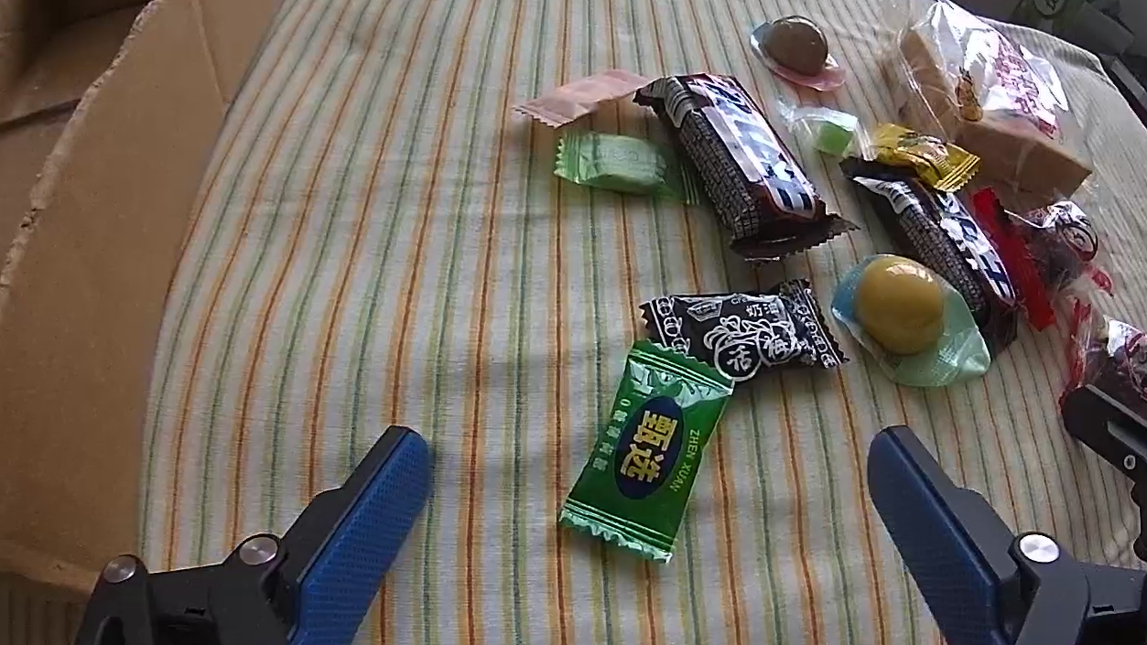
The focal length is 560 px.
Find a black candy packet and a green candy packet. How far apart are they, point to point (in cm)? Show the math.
Black candy packet: at (743, 338), depth ≈ 13.3 cm
Green candy packet: at (647, 461), depth ≈ 11.5 cm
Difference across the image ≈ 3.3 cm
Depth difference = 13.3 - 11.5 = 1.8 cm
Distance = sqrt(difference across the image^2 + depth difference^2) = sqrt(3.3^2 + 1.8^2) = 3.8 cm
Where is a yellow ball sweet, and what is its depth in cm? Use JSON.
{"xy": [903, 306], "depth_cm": 14.3}
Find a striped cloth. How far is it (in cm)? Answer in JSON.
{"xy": [441, 104], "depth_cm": 16.7}
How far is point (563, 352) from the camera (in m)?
0.130
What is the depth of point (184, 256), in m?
0.117
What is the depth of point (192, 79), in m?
0.112
